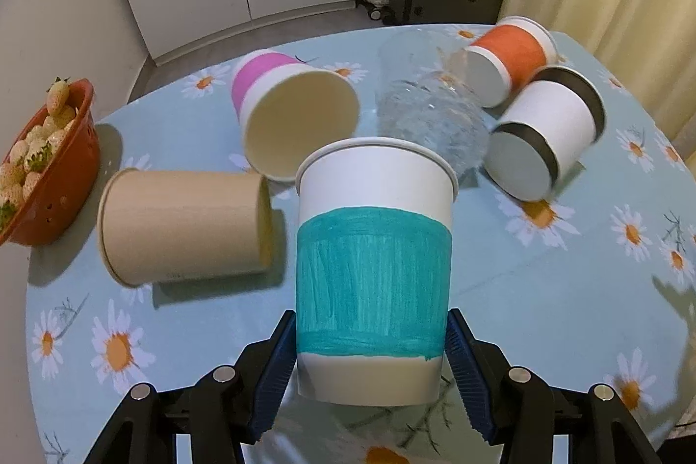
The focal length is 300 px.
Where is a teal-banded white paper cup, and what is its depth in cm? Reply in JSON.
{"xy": [373, 265], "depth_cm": 9.4}
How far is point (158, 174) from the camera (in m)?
0.126
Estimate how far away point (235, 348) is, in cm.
14.7
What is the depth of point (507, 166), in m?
0.178
